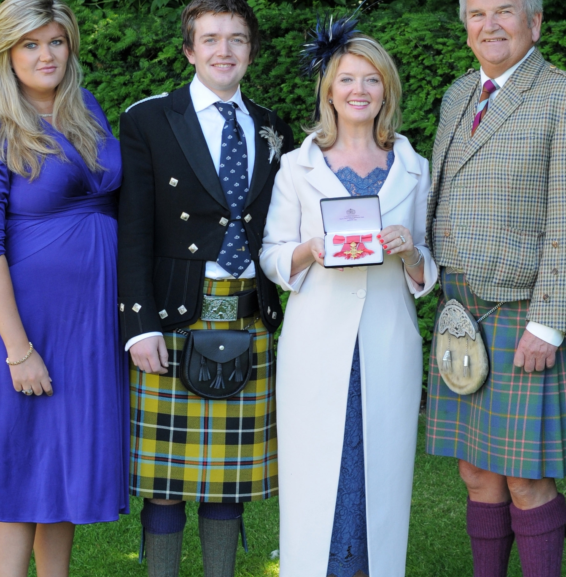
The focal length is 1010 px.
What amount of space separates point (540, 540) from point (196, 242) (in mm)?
1364

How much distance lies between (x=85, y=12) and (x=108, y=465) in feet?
14.1

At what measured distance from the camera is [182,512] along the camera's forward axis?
3216mm

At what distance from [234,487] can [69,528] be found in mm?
555

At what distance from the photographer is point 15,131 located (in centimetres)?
300

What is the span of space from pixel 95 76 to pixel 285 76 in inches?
51.6

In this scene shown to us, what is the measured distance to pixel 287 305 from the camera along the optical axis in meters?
3.10

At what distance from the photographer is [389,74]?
3022 mm

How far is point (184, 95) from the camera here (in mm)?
3140

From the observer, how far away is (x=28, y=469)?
304 cm

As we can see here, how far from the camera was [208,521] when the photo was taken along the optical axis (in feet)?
10.5

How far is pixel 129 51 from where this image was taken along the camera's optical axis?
6.52 metres

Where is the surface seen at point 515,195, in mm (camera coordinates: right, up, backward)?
(673, 271, -2893)

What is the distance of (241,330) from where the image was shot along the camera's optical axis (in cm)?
308

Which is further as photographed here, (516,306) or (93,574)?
(93,574)

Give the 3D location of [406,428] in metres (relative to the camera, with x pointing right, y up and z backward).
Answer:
(0.38, -0.43, -3.08)

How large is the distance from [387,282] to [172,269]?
65 cm

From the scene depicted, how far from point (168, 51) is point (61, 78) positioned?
10.5 feet

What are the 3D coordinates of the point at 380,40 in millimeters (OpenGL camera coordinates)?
(544, 1384, -5636)
